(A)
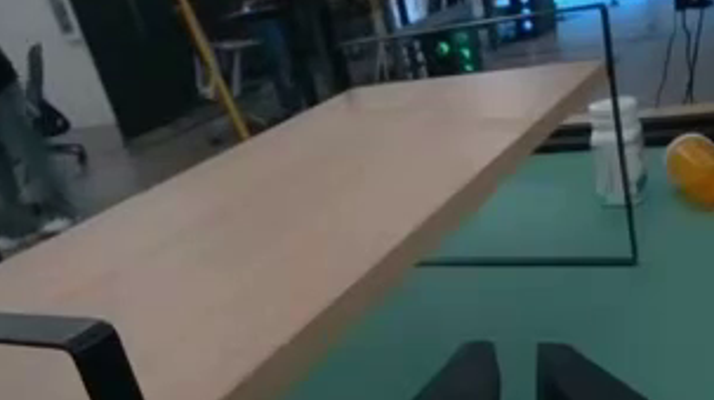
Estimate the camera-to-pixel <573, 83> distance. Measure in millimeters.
About 431 millimeters

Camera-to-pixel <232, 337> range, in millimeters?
About 223 millimeters

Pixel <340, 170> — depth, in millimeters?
About 369 millimeters

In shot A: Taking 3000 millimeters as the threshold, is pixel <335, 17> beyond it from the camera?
Yep

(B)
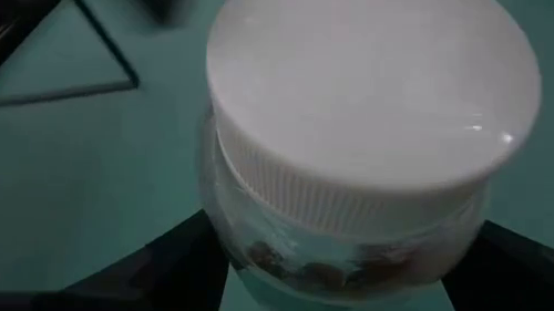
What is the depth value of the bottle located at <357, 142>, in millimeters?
About 48 millimeters

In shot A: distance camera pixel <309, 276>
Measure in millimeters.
About 254 millimeters

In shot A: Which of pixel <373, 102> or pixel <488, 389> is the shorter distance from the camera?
Pixel <488, 389>

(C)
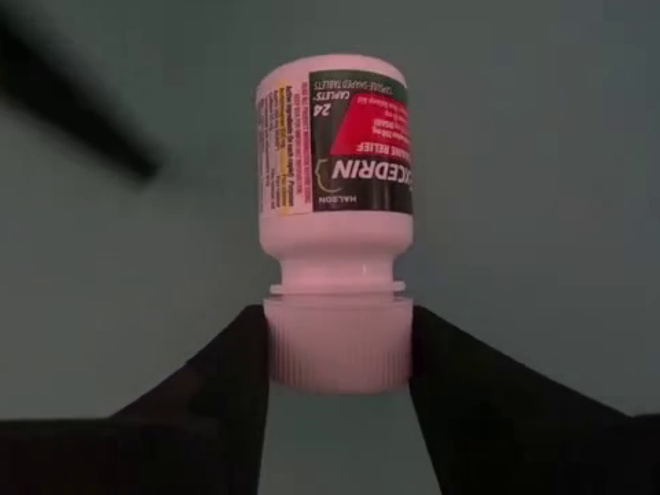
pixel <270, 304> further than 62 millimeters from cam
Yep

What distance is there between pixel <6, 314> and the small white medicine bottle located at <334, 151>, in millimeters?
About 116 millimeters

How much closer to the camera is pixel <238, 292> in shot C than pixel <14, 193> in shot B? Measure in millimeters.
147 millimeters

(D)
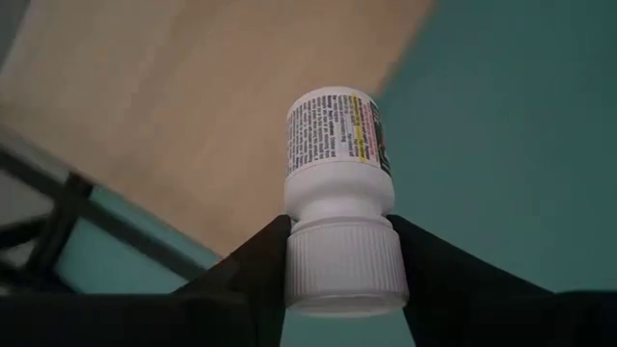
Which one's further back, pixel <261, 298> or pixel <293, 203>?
Pixel <293, 203>

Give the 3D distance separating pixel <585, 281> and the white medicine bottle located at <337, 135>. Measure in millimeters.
About 388 millimeters

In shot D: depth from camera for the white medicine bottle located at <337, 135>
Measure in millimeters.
About 96 millimeters

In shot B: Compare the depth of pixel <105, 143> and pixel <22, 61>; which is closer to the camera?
Pixel <105, 143>

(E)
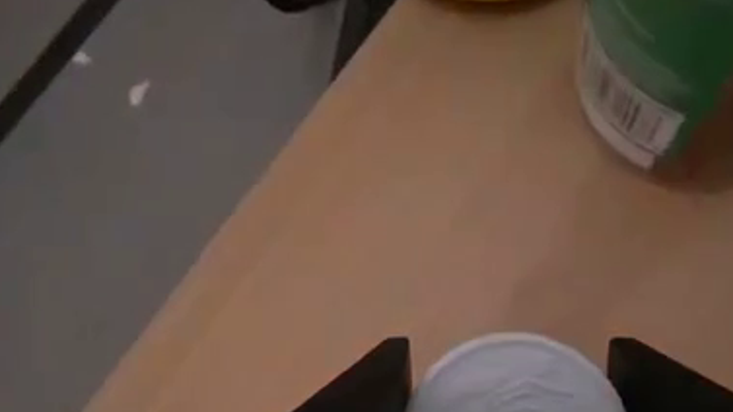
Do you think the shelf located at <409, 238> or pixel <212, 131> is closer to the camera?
The shelf located at <409, 238>

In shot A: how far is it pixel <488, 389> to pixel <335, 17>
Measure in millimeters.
About 4341 millimeters

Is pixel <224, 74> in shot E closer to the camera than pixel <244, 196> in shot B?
Nope

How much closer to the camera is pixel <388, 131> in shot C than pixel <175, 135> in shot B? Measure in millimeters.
182 millimeters

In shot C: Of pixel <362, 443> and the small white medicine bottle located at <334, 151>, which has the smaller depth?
The small white medicine bottle located at <334, 151>

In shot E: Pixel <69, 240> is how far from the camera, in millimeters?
About 1281 millimeters

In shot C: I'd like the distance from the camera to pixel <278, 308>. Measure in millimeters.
About 93 millimeters

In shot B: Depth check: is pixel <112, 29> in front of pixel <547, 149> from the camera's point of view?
Nope

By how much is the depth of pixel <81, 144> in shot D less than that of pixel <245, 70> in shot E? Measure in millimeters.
1087 millimeters

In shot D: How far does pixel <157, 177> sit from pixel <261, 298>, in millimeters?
About 151 millimeters

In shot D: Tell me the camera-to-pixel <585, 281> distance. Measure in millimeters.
About 329 millimeters

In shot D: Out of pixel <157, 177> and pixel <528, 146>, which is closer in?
Pixel <157, 177>

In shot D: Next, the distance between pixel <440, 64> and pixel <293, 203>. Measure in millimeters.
About 281 millimeters

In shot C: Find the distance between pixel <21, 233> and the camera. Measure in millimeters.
About 133 millimeters

